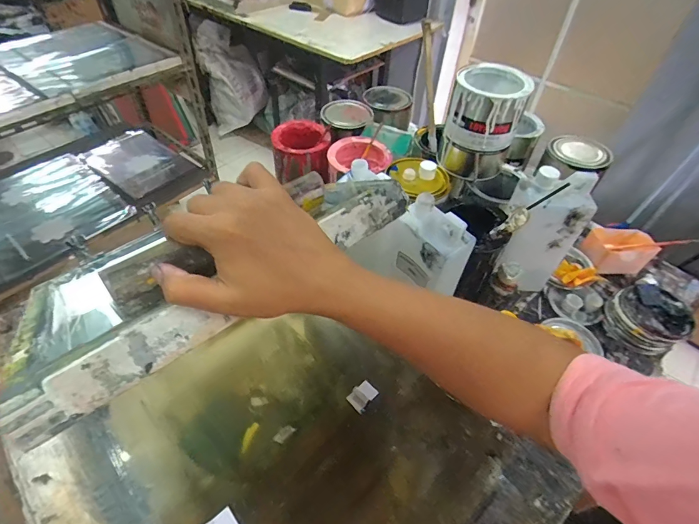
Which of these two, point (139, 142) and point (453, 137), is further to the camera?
point (139, 142)

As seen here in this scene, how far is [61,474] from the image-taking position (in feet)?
1.515

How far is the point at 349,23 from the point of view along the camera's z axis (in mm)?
1821

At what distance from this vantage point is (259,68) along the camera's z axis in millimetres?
2370

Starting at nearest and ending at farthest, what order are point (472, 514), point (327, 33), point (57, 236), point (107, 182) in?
1. point (472, 514)
2. point (57, 236)
3. point (107, 182)
4. point (327, 33)

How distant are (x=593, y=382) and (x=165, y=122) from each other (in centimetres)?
258.8

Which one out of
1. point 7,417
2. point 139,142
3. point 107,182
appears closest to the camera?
point 7,417

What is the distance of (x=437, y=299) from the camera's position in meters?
0.321

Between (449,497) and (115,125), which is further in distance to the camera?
(115,125)

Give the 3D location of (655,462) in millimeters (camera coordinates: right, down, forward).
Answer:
(197, 129, 244)

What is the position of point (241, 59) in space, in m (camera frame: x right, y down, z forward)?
(-0.630, -1.182, 2.213)

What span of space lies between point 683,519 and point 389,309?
0.220 metres

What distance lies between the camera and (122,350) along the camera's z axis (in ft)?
0.848

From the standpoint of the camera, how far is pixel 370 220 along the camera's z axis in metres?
0.370

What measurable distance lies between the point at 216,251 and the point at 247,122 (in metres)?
2.331

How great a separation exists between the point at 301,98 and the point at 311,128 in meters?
1.459

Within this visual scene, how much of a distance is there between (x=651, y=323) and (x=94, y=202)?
1.503 metres

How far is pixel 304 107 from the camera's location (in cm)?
205.3

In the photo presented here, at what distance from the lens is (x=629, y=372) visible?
0.982 ft

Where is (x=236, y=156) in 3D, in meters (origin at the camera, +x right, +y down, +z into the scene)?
(-0.738, -0.693, 2.477)

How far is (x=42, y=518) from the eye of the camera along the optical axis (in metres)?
0.432

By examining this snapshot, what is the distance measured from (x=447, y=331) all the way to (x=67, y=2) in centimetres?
233.2
